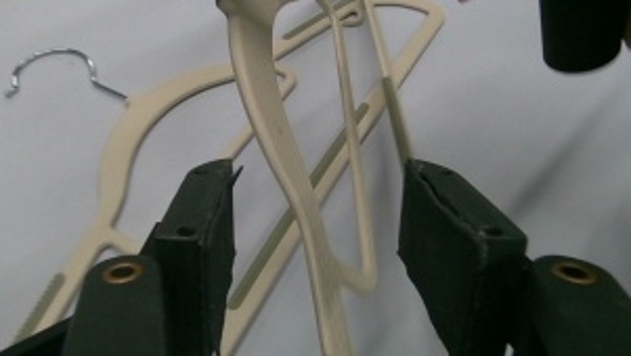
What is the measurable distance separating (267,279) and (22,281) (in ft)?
0.361

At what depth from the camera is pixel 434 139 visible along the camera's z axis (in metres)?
0.277

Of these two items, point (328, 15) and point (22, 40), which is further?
point (328, 15)

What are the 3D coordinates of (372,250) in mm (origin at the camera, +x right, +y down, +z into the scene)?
(27, 35, 225)

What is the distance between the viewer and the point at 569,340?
61 mm

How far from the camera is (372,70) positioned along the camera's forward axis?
306mm

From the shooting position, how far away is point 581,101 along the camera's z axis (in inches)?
12.36

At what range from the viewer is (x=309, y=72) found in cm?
29.8

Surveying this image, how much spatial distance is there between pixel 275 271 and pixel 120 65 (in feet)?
0.555

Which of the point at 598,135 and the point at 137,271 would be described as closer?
the point at 137,271

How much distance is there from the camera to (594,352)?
0.058 m

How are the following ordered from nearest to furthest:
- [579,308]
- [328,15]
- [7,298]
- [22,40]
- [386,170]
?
[579,308]
[7,298]
[386,170]
[22,40]
[328,15]

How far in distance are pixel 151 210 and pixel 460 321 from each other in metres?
0.178

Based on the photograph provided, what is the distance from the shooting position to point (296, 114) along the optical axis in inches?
10.80

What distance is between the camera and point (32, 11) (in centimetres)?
29.7

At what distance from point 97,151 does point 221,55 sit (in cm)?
10.5

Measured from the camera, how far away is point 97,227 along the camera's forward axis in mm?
211

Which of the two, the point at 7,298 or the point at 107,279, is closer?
the point at 107,279

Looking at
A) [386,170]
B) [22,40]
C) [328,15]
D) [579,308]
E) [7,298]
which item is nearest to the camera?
[579,308]

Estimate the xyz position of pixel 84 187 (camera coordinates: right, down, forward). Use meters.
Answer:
(-0.119, 0.005, 0.223)

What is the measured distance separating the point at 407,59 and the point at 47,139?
0.761ft

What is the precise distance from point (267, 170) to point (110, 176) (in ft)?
0.272

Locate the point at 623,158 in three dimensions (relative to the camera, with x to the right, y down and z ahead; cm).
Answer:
(18.2, -1.2, 28.7)
